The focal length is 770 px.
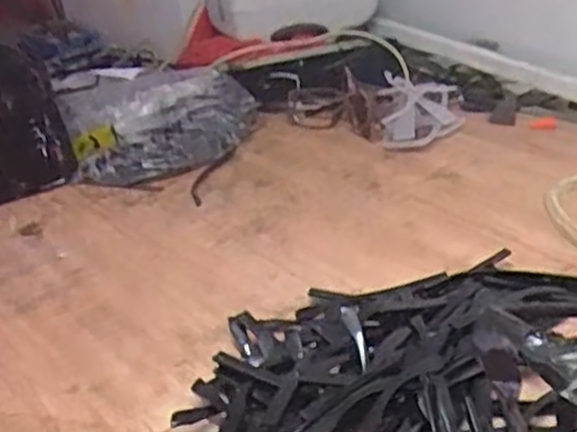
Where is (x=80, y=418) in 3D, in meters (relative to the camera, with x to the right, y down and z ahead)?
(-0.172, 0.168, 0.651)

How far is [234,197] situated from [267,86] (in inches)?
12.23

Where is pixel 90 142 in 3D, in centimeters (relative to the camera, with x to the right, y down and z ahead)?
(-28.3, -10.5, 112.9)

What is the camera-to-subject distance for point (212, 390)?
0.655m

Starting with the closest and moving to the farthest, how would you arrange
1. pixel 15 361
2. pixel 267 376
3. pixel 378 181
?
pixel 267 376
pixel 15 361
pixel 378 181

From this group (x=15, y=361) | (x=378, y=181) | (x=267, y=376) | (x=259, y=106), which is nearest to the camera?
(x=267, y=376)

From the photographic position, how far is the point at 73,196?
102.6 centimetres

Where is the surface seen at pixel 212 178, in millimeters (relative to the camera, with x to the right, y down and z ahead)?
(-102, -51, 1059)

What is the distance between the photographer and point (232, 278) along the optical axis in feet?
2.733

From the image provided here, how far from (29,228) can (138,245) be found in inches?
5.89

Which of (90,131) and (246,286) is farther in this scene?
(90,131)

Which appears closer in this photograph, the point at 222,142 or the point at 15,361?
the point at 15,361

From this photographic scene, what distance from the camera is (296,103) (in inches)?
49.05

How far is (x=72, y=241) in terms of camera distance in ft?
3.035

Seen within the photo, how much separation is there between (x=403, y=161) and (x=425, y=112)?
104 mm

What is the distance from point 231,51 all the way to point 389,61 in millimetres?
254

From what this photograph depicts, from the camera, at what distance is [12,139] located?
114.4cm

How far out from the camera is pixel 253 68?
4.090ft

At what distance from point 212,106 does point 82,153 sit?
0.213 meters

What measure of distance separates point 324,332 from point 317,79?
64.6cm

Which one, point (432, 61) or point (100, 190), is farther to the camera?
point (432, 61)

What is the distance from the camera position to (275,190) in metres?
1.016

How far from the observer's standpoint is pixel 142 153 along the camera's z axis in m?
1.089
